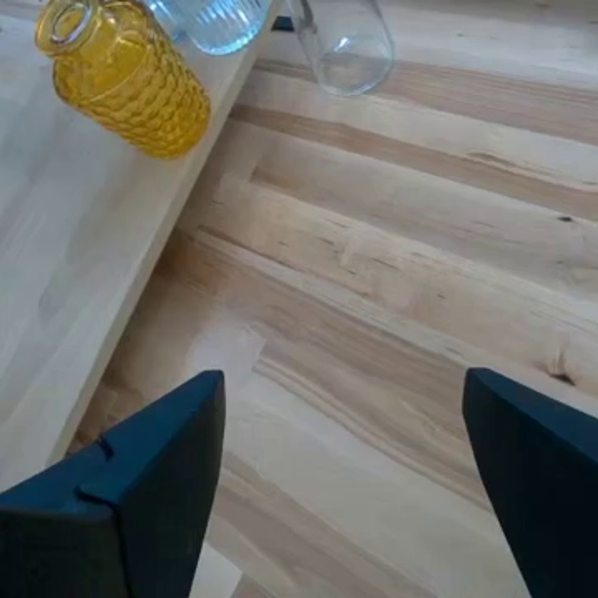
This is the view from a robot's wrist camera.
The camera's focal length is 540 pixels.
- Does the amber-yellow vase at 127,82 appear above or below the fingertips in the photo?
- Above.
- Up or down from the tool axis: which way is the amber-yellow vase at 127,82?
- Up.
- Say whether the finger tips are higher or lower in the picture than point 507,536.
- Higher.
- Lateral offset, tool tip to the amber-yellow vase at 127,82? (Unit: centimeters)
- 10.9 cm left.
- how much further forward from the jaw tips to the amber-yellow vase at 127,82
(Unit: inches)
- Approximately 9.0 in.
